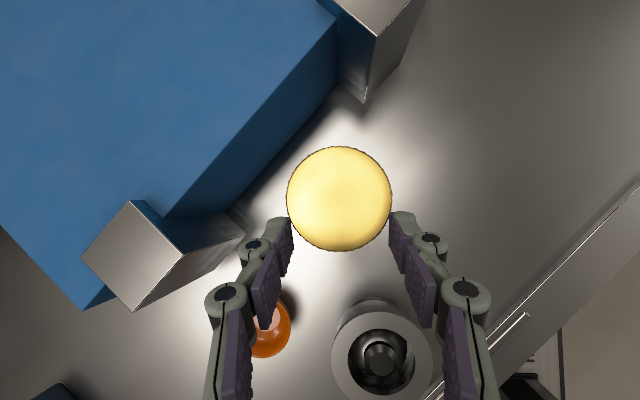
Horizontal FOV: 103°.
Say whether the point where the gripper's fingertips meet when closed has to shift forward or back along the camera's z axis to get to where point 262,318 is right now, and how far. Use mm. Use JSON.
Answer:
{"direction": "back", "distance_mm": 36}

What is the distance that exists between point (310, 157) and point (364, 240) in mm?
56

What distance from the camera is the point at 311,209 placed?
0.147 m

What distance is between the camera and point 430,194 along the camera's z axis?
14.97 inches

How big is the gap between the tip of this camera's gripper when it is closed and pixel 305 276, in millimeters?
278

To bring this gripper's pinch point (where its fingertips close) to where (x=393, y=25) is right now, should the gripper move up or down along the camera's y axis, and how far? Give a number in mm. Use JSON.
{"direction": "up", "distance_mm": 188}

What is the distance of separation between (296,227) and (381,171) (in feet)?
0.190

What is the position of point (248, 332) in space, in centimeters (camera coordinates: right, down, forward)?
(-2.7, 4.9, 9.5)

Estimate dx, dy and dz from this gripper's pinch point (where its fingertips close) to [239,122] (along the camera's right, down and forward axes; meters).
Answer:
(-0.093, -0.104, 0.126)

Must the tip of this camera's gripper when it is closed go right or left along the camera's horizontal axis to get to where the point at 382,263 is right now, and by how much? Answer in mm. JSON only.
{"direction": "right", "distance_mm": 83}

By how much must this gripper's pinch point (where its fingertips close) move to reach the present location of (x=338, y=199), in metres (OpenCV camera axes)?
(0.000, -0.025, 0.009)

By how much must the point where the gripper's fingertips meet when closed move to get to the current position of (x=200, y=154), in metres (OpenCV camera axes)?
(-0.135, -0.072, 0.130)

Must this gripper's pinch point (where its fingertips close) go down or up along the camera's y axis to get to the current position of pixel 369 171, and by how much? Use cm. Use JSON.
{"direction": "up", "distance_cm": 4.1}

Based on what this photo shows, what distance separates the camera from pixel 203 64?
26.7 centimetres

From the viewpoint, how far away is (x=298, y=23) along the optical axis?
0.258m

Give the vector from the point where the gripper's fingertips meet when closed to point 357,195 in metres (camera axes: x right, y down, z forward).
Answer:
(0.010, -0.027, 0.008)

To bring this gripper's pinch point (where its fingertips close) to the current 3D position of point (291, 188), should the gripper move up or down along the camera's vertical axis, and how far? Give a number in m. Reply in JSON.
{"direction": "up", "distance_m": 0.031}

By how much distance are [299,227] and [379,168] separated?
0.056 metres

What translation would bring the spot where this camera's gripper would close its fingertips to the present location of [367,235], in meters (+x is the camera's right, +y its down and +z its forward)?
(0.016, -0.005, 0.007)

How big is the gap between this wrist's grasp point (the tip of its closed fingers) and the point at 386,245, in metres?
0.268
